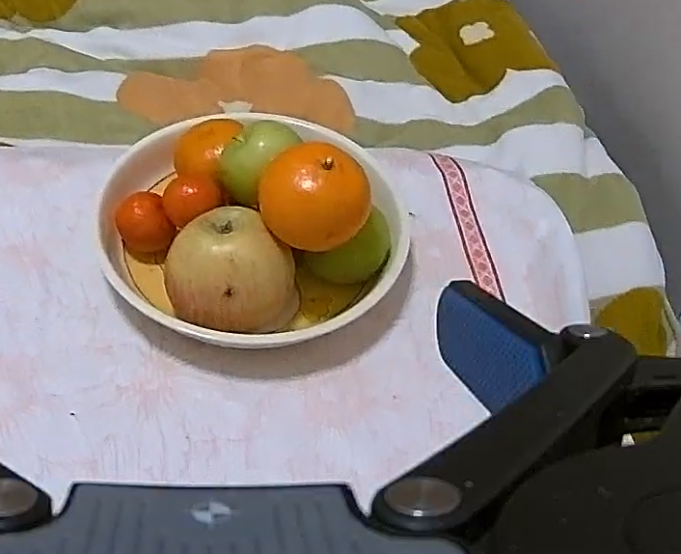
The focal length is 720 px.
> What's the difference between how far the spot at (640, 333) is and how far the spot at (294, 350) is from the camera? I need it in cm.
26.8 centimeters
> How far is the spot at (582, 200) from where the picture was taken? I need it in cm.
75.9 centimeters
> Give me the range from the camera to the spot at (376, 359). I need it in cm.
43.2 centimeters
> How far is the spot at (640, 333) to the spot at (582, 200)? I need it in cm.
16.1 centimeters
